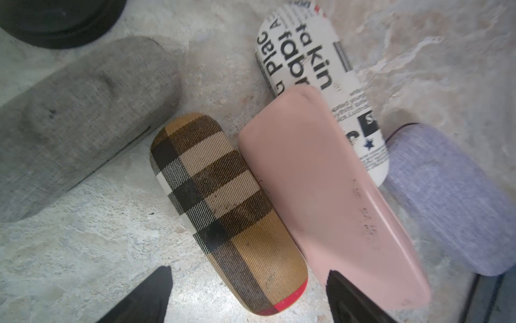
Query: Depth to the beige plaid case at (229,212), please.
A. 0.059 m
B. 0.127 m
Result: B
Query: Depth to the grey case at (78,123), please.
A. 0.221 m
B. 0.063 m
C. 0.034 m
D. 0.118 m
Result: D
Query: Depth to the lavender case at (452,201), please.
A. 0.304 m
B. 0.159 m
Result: B
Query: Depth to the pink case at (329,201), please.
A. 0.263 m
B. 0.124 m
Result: B
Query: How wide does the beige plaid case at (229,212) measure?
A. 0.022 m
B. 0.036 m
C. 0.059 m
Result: C
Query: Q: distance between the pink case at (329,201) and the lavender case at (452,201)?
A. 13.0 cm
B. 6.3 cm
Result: A
